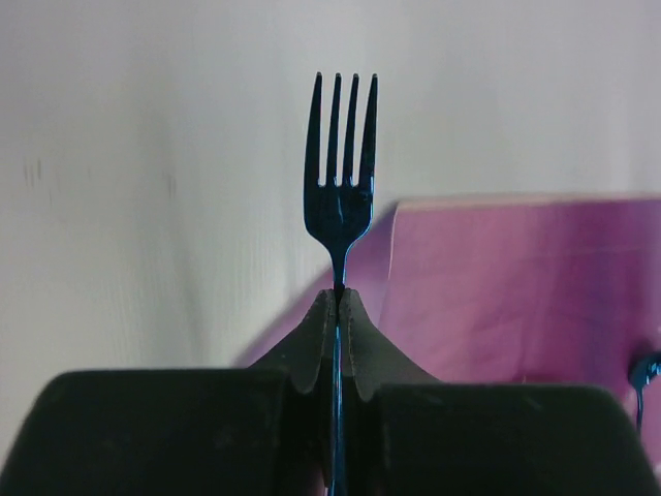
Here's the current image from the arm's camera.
depth reading for the surface at (461,434) (inches): 1.2
the surface at (7,109) depth (from camera) (inches): 10.8
shallower of the surface at (240,347) and the surface at (116,471): surface at (116,471)
